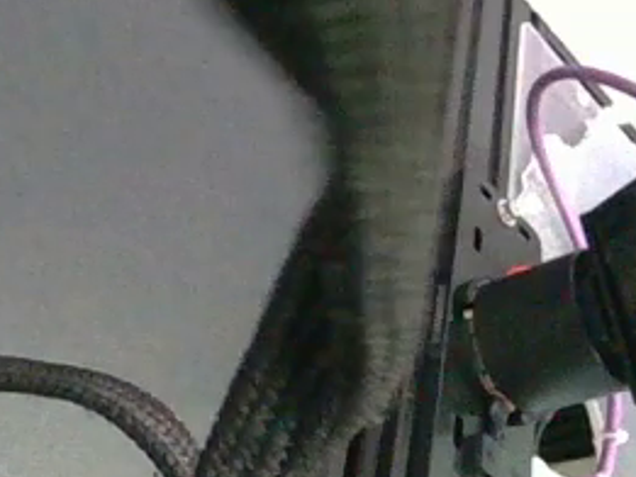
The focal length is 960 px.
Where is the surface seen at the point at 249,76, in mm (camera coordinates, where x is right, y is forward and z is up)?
(-30, 413, 70)

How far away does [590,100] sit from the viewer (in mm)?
689

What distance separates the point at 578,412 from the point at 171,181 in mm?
270

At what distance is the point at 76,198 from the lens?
12.37 inches

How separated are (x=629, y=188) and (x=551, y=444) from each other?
0.16 m

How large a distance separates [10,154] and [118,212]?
0.04 meters

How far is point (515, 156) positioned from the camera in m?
0.57

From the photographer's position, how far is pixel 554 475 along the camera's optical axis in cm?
47.6

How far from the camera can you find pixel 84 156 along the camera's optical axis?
324mm

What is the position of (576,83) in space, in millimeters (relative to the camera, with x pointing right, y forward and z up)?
(174, 681, 106)

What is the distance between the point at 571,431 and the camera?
1.654 feet

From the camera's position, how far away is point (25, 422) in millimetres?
271

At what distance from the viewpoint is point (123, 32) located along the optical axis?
1.180ft

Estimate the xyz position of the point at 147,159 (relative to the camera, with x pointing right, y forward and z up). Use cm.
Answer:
(-6.3, 34.7, 2.9)

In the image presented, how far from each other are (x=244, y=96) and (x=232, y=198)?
0.174 ft

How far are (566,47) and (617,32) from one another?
0.04m

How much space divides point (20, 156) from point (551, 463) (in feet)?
1.01

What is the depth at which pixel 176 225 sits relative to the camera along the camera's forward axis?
1.138ft
